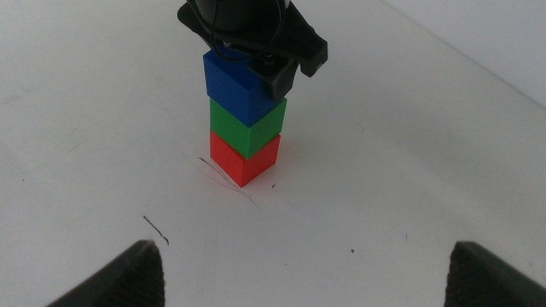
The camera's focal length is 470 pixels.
Operator: Quick one: lateral offset from the jaws to the green cube at column 247, row 138? In centimetres, please. Tell me briefly.
Robot: 3.8 cm left, approximately.
Operator: what's the forward distance to the green cube at column 247, row 138 from the fingertips along the approach axis
In centimetres, please. Tell me briefly.
Robot: Estimated 29.0 cm.
